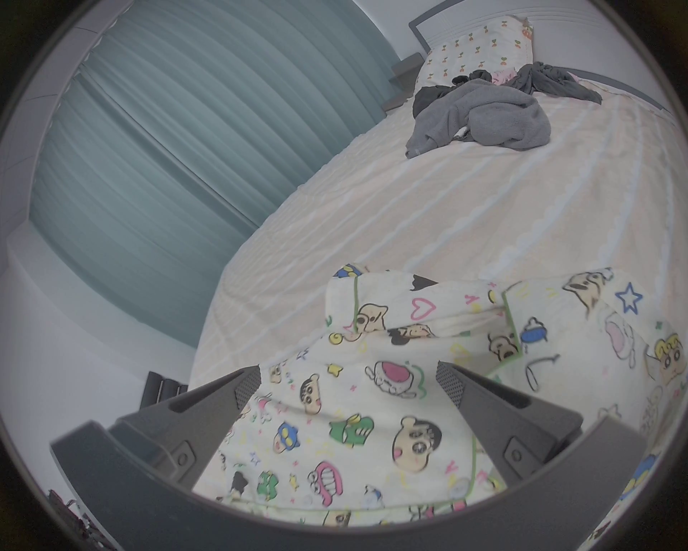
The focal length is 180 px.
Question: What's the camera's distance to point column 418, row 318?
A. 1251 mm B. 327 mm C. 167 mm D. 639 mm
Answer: C.

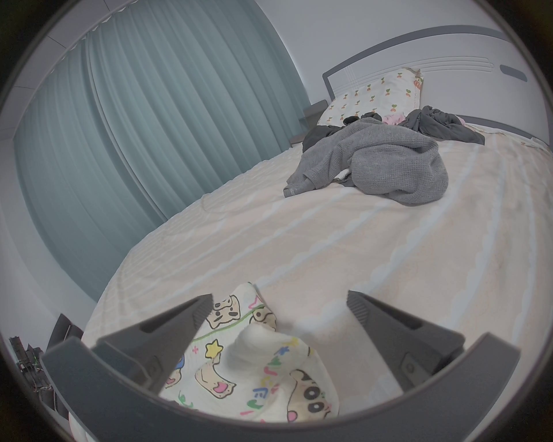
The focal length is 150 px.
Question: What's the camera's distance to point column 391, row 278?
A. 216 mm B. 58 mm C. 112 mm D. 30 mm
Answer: C.

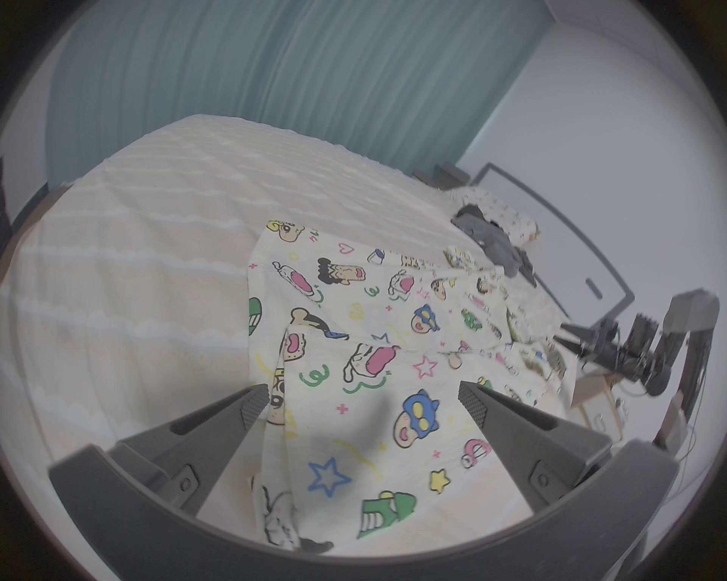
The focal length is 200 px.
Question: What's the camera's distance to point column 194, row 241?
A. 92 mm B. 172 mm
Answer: B.

